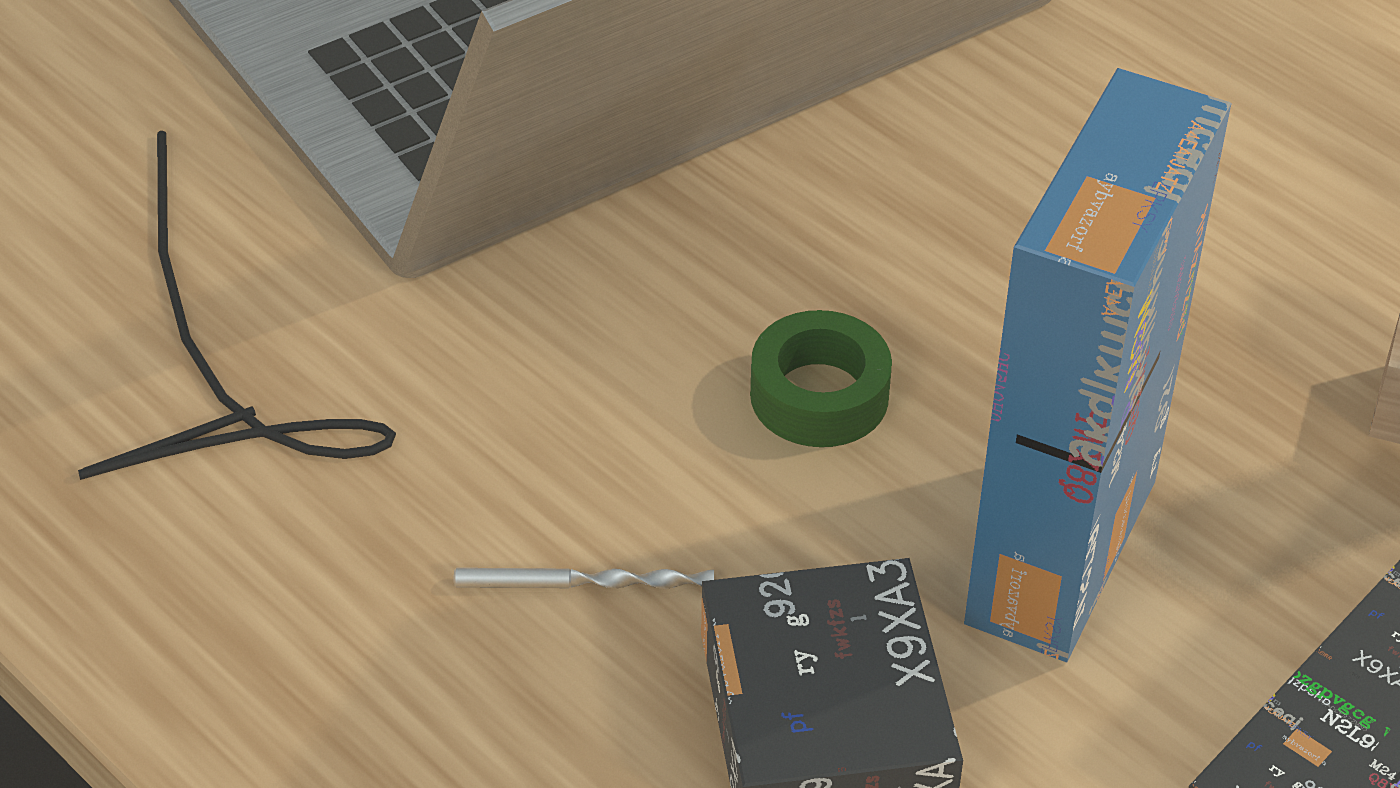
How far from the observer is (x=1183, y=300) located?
0.904 metres

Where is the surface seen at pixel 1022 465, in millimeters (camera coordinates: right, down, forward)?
(103, 23, 876)

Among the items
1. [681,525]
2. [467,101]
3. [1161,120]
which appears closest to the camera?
[1161,120]

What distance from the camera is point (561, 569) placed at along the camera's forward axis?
0.951m

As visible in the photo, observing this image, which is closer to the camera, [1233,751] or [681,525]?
[1233,751]

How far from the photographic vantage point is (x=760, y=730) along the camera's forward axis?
0.876 metres

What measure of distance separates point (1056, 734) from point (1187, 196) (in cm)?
19.2

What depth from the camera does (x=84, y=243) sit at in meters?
1.068

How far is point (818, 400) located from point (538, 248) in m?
0.144

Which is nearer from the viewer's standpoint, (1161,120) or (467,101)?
(1161,120)

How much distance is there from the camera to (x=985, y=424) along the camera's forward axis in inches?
39.70

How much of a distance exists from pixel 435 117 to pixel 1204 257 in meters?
0.309

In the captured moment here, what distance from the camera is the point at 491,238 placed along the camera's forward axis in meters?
1.064

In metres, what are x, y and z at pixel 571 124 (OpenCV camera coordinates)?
(-0.046, -0.097, 0.991)

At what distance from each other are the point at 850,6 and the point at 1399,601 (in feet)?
0.993

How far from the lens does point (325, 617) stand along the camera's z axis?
0.944 meters

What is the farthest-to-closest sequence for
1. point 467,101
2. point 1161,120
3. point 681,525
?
point 681,525 → point 467,101 → point 1161,120

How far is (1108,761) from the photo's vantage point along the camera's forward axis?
90.7 cm

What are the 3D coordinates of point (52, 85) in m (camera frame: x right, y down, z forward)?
(-0.266, -0.127, 1.131)

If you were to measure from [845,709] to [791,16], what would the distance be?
273 mm

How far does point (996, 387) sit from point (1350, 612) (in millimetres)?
157

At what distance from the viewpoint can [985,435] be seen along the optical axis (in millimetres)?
1005
